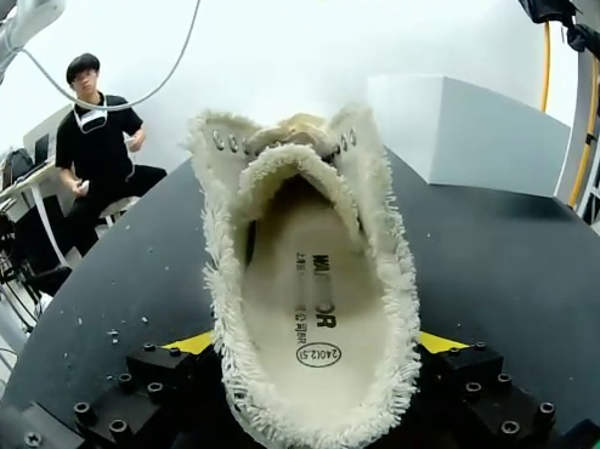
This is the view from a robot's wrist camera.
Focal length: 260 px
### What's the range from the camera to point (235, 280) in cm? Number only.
8.7

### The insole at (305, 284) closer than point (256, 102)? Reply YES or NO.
YES

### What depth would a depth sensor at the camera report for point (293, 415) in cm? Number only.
6.0

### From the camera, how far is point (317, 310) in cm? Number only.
10.6

